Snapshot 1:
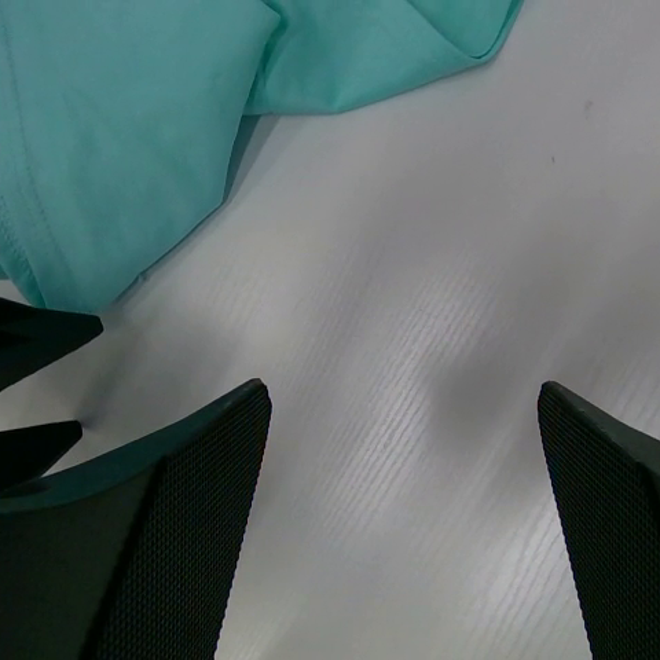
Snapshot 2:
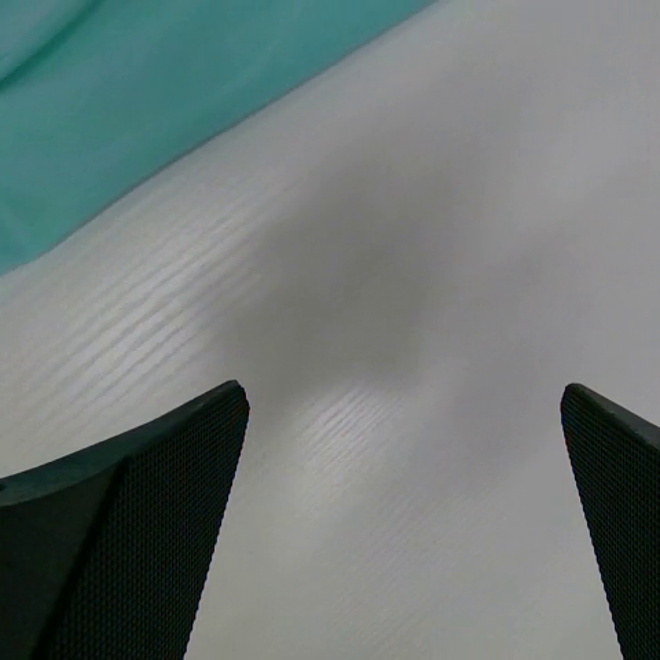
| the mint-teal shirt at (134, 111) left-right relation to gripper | left |
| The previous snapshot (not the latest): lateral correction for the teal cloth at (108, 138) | left |
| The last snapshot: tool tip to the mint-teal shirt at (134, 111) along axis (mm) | 104 |
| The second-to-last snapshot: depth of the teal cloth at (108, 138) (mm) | 249 |
